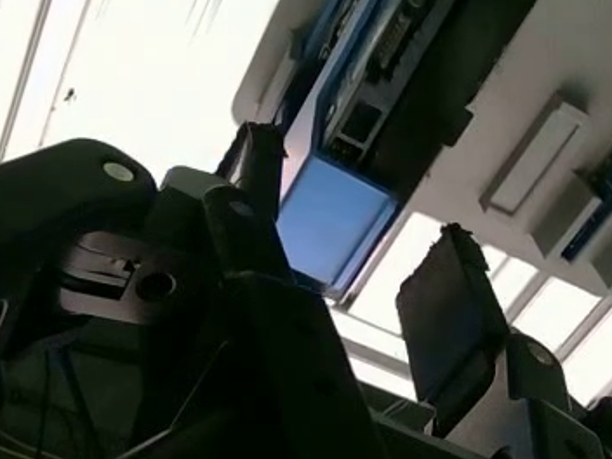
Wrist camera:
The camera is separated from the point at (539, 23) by 28 centimetres.
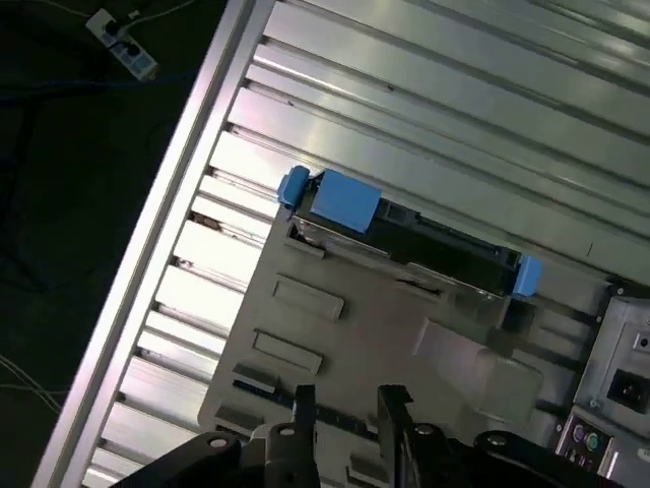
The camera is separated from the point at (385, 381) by 32 centimetres.
